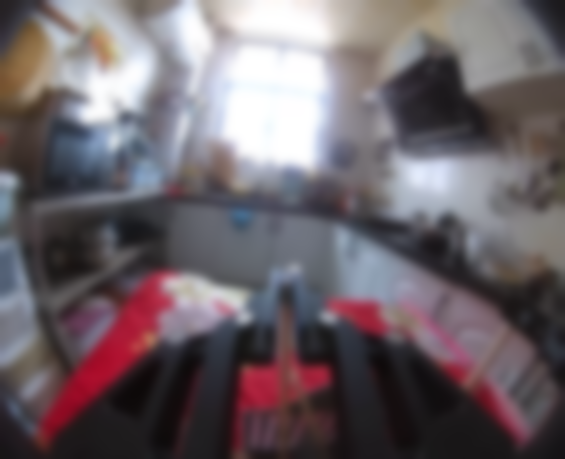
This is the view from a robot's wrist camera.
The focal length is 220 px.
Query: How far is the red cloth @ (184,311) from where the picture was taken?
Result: approximately 16.4 inches
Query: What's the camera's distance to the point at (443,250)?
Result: approximately 26.8 inches
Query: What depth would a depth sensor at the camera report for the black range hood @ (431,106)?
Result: approximately 37.2 inches
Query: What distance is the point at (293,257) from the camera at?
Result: approximately 65.6 inches
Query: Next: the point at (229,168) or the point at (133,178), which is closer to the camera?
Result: the point at (133,178)
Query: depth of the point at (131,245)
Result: approximately 44.3 inches
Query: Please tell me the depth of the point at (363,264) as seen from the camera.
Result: approximately 43.1 inches
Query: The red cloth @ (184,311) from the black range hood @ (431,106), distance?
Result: approximately 60.6 inches
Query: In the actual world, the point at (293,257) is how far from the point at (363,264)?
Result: approximately 26.3 inches
